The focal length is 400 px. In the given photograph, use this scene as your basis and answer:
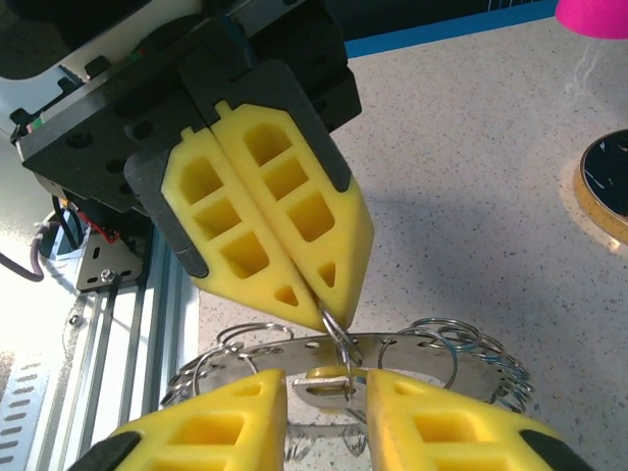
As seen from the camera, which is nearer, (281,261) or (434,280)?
(281,261)

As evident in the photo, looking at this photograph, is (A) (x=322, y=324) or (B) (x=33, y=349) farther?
(B) (x=33, y=349)

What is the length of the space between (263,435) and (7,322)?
447mm

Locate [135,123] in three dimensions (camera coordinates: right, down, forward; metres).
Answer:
(-0.052, -0.032, 0.117)

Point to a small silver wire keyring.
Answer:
[342, 336]

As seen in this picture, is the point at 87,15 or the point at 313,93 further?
the point at 313,93

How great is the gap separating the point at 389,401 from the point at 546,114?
51.1 cm

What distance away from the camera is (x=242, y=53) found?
0.11 meters

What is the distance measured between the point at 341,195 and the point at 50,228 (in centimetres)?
48.1

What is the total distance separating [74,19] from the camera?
3.47 inches

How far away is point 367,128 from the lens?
19.74 inches

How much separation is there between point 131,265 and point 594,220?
1.490 ft

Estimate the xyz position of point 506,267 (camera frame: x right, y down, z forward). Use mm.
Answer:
(173, 29, 355)

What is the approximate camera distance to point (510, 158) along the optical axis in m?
0.44

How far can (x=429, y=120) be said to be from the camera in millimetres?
495

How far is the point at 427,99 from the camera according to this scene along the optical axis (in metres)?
0.52

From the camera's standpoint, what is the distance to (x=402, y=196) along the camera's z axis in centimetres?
42.5

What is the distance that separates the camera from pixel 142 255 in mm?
413
